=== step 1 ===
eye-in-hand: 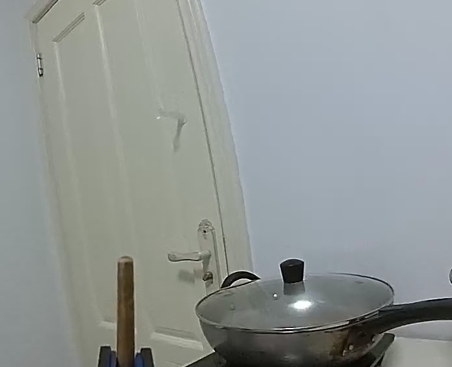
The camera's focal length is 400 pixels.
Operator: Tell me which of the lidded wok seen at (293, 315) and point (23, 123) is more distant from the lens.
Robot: Point (23, 123)
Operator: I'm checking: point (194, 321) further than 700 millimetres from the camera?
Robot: Yes
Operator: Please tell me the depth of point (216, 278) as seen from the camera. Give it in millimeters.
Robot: 1039 millimetres
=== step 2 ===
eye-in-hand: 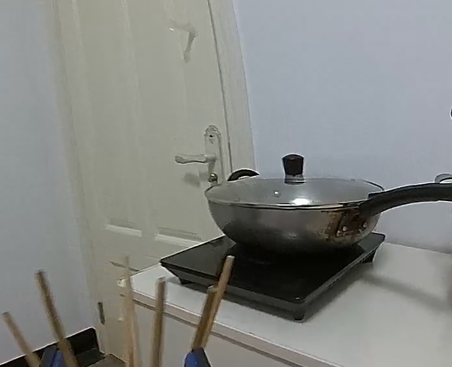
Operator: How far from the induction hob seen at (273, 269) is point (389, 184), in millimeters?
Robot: 382 millimetres
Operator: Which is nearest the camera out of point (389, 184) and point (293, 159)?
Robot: Point (293, 159)
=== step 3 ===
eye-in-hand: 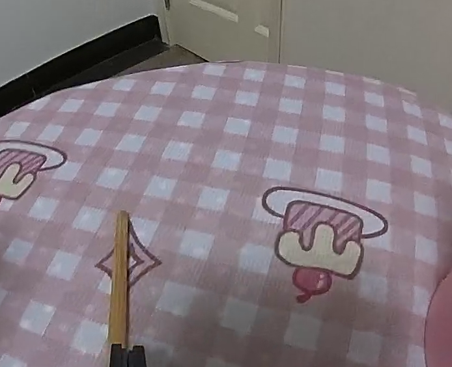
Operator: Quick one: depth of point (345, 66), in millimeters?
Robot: 427 millimetres
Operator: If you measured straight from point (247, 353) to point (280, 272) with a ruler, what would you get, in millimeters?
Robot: 34 millimetres
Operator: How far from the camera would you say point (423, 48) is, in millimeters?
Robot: 336 millimetres
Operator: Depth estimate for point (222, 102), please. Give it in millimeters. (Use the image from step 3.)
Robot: 216 millimetres
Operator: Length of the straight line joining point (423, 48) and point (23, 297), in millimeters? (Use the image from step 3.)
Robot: 379 millimetres
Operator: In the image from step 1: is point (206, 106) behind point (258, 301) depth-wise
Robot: Yes
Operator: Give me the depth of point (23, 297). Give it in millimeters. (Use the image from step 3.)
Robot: 138 millimetres
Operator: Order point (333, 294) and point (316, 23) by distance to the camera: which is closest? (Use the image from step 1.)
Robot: Point (333, 294)
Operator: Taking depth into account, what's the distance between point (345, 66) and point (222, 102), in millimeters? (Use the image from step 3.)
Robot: 268 millimetres
